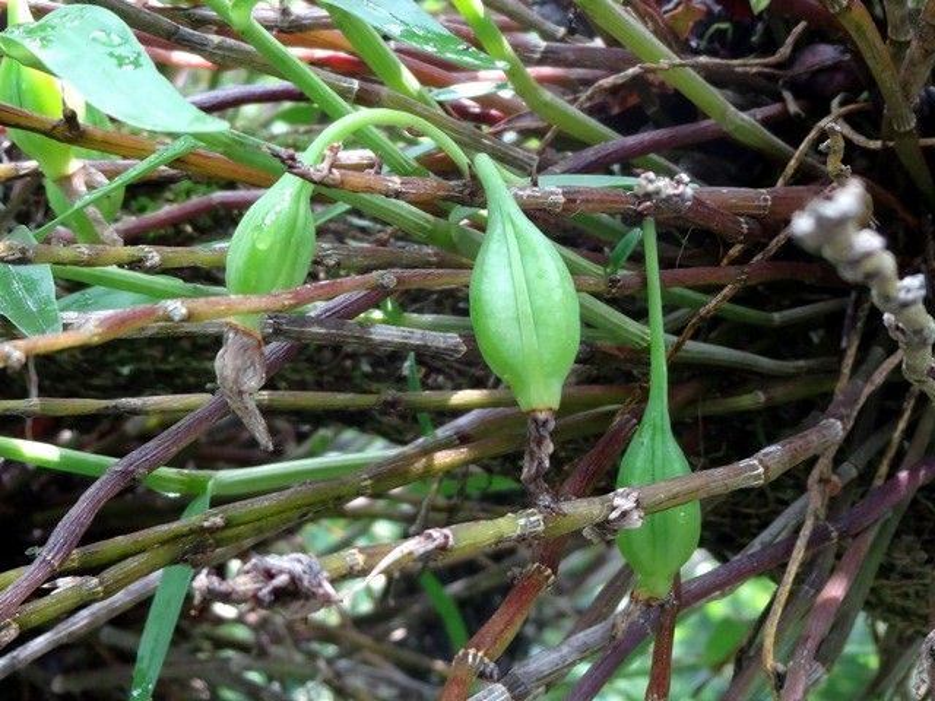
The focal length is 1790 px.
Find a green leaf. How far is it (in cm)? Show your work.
Position in the image: (124, 180)
Edge pixels: (35, 234), (193, 138)
Size in the image = sqrt((193 - 35)^2 + (234 - 138)^2) = 185 px
Real size ≈ 3.2 cm
Distance = focal length * real size / size in the image = 1790 * 3.2 / 185 = 31.0 cm
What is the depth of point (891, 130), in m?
0.373
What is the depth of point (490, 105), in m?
0.427
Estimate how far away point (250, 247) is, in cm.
28.1
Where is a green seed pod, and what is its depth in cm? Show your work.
Position in the image: (658, 462)
Edge pixels: (649, 219), (661, 596)
Size in the image = sqrt((661 - 649)^2 + (596 - 219)^2) = 377 px
Real size ≈ 6.5 cm
Distance = focal length * real size / size in the image = 1790 * 6.5 / 377 = 30.9 cm
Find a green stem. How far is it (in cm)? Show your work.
Position in the image: (136, 282)
Edge pixels: (53, 270), (225, 292)
Size in the image = sqrt((225 - 53)^2 + (292 - 270)^2) = 173 px
Real size ≈ 3.3 cm
Distance = focal length * real size / size in the image = 1790 * 3.3 / 173 = 34.1 cm
